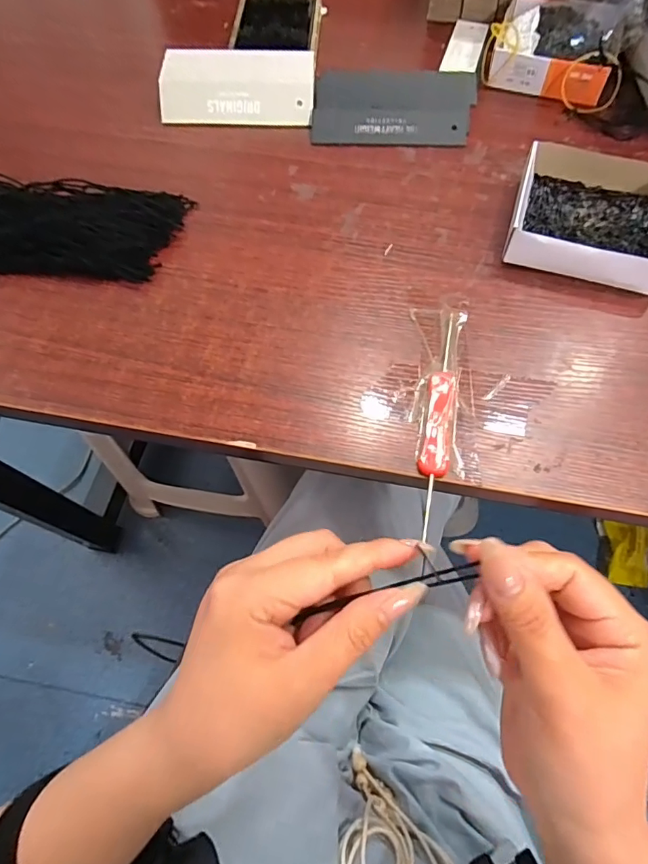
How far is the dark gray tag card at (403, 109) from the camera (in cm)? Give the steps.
Opposite edges: (313, 102), (473, 105)
True size ~ 13.4 cm
Size in the image = sqrt((473 - 313)**2 + (105 - 102)**2) = 160 px
Focal length ~ 480 px
Distance = focal length * true size / size in the image = 480 * 13.4 / 160 = 40.2 cm
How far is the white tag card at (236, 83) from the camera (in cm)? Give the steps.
Opposite edges: (158, 85), (314, 88)
True size ~ 12.9 cm
Size in the image = sqrt((314 - 158)**2 + (88 - 85)**2) = 156 px
Distance = focal length * true size / size in the image = 480 * 12.9 / 156 = 39.7 cm
